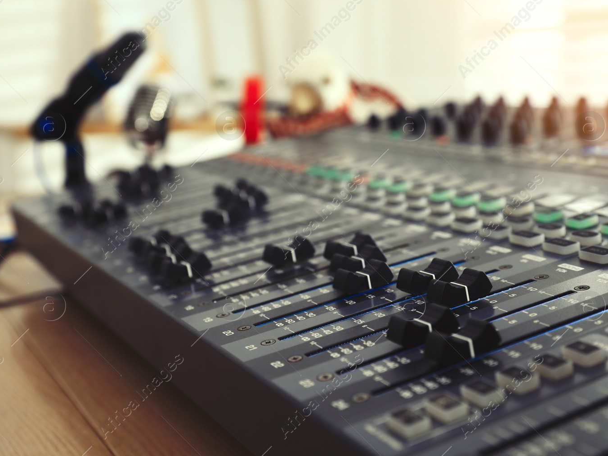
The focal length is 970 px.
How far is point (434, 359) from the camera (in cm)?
28.5
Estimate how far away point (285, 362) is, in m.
0.297
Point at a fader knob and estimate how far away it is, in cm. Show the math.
Position in the image: (462, 343)
Edge pixels: (424, 353), (498, 333)
Span in the image = √((498 - 424)² + (353 - 333)²) = 77 px
Physical span ≈ 2.2 cm
Depth = focal length · physical span / span in the image = 970 · 2.2 / 77 = 27.7 cm
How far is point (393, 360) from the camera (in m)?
0.290
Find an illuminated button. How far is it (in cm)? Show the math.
Position in the image: (584, 354)
Edge pixels: (561, 350), (605, 358)
Span in the image = √((605 - 561)² + (358 - 350)²) = 45 px
Physical span ≈ 1.3 cm
Depth = focal length · physical span / span in the image = 970 · 1.3 / 45 = 28.0 cm
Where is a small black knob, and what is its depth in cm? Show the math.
Position in the image: (421, 326)
Edge pixels: (385, 336), (454, 316)
Span in the image = √((454 - 385)² + (336 - 316)²) = 72 px
Physical span ≈ 2.2 cm
Depth = focal length · physical span / span in the image = 970 · 2.2 / 72 = 29.6 cm
